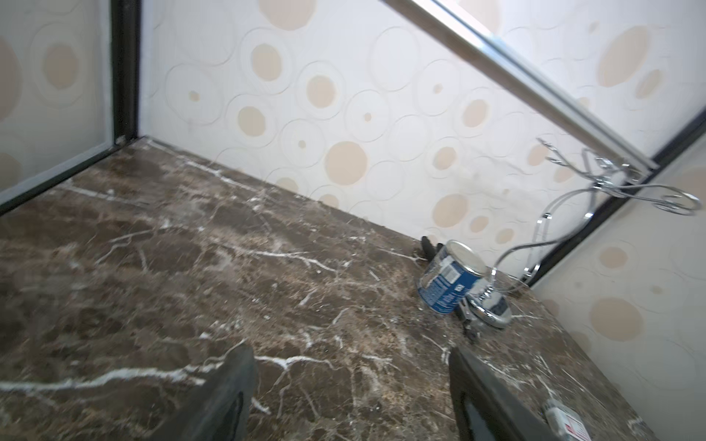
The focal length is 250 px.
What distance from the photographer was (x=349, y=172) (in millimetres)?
615

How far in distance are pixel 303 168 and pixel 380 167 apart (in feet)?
0.625

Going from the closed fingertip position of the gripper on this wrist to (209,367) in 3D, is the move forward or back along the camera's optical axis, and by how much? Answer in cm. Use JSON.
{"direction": "forward", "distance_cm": 14.9}

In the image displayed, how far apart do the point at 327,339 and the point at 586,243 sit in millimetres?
903

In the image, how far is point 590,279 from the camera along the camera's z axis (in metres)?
0.743

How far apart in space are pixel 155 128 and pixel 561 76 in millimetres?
871

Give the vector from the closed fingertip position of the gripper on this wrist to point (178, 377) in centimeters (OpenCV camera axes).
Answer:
(-15.8, 8.6, 13.2)

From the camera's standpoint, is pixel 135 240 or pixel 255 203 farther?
pixel 255 203

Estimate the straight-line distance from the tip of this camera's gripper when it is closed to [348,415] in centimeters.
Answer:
22.9

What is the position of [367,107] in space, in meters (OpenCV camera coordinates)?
(0.038, -0.231, 0.540)

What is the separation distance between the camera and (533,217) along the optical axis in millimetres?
759

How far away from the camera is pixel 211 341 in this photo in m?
0.262

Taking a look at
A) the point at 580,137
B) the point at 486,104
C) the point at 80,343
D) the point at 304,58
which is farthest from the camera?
the point at 580,137

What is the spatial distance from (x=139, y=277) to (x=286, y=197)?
29.9 cm

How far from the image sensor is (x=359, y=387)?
0.297 metres

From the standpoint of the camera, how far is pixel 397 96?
53.4 centimetres

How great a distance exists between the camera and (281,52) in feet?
1.538

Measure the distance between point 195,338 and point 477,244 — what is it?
2.569ft

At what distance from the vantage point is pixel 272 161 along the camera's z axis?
576 mm

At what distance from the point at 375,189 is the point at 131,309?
1.700 ft

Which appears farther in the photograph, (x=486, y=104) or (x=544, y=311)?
(x=544, y=311)

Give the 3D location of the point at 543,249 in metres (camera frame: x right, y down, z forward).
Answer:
(0.652, 0.093, 0.831)

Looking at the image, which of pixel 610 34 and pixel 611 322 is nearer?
pixel 610 34

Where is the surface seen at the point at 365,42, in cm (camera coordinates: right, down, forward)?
(2.9, -32.0, 47.4)

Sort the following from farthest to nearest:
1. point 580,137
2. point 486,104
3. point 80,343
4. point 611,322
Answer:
point 611,322
point 580,137
point 486,104
point 80,343

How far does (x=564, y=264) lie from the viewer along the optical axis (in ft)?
2.676

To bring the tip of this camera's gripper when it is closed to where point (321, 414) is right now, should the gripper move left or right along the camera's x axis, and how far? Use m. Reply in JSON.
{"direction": "left", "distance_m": 0.030}
